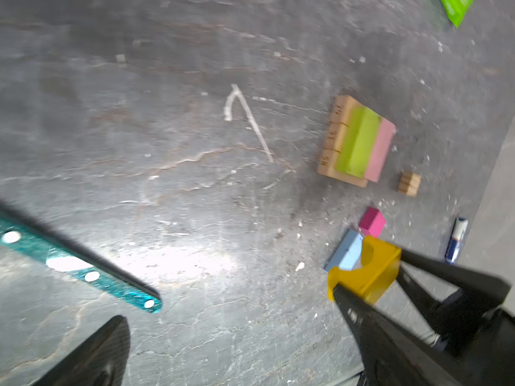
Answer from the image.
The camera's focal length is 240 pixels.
Operator: In the approach direction, what's the distance between the fingertips and the tower seen at (356, 143)?
Robot: About 0.164 m
Operator: how far do the fingers have to go forward to get to the small tan cube seen at (409, 183)
Robot: About 0.252 m
Operator: What left-right and up-down translation of the end effector aligns it with the tower seen at (356, 143), leaving depth alone?
Robot: Right: 0.108 m and up: 0.021 m
Operator: How far left or right of the fingertips is the small tan cube seen at (409, 183)?
Robot: Right: 0.237 m
